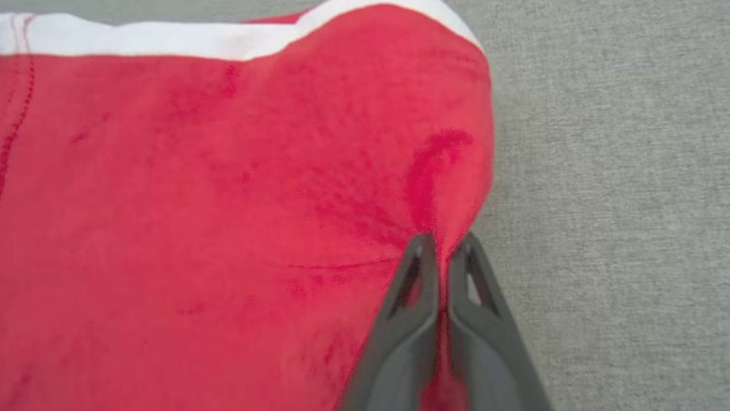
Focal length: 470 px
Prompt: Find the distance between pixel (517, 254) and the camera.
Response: From the lens, pixel (517, 254) is about 154mm away.

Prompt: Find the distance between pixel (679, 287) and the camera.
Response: From the lens, pixel (679, 287) is about 137mm away.

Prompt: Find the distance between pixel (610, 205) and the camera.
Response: From the lens, pixel (610, 205) is about 154mm away.

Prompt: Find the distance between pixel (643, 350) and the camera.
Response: From the lens, pixel (643, 350) is about 133mm away.

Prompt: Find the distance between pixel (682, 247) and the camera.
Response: From the lens, pixel (682, 247) is about 142mm away.

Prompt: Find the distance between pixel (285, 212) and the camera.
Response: From the lens, pixel (285, 212) is about 147mm away.

